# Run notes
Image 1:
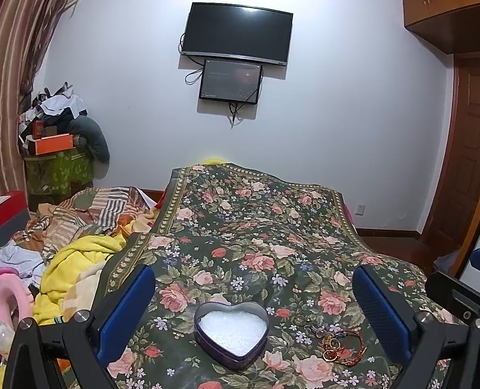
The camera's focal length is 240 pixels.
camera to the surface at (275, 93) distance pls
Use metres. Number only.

1.54

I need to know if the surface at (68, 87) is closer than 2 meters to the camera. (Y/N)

Y

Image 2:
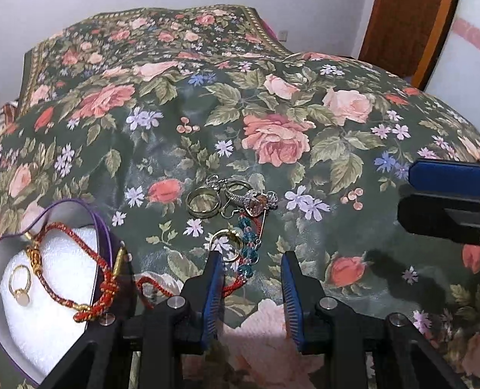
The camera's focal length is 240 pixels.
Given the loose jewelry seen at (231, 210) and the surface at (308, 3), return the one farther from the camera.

surface at (308, 3)

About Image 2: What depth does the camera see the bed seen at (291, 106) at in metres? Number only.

0.19

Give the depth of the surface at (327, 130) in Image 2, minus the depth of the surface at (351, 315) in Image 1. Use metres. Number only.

-0.15

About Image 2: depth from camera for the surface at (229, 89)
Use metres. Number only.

0.19

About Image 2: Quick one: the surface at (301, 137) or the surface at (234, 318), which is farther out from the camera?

surface at (301, 137)

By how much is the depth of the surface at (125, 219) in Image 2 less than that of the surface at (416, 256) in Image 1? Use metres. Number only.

1.50

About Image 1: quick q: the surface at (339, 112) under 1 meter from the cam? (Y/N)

N

